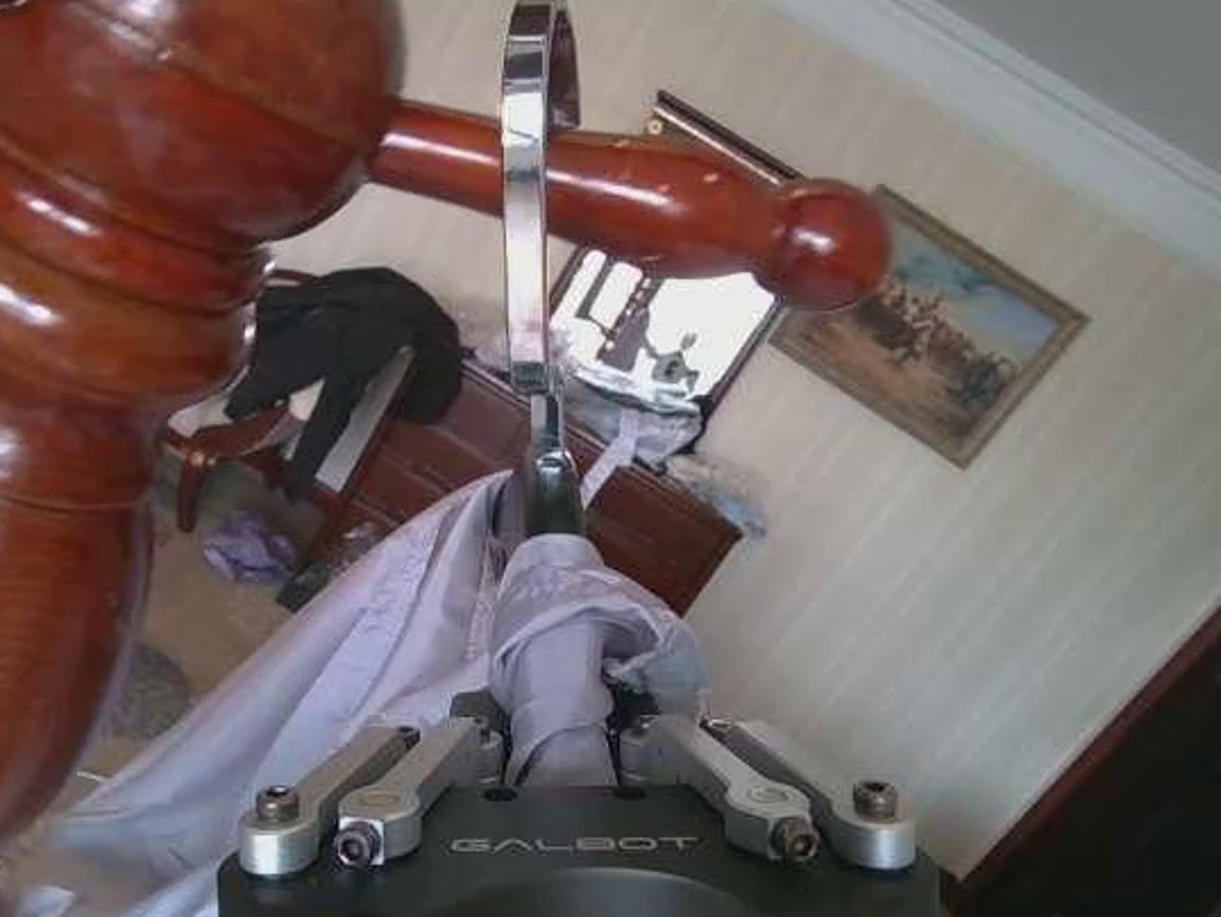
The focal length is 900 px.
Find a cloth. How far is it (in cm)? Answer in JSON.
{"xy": [337, 327], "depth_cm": 254.5}
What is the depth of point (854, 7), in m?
2.843
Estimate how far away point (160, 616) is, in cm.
234.7
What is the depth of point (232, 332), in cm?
20.0
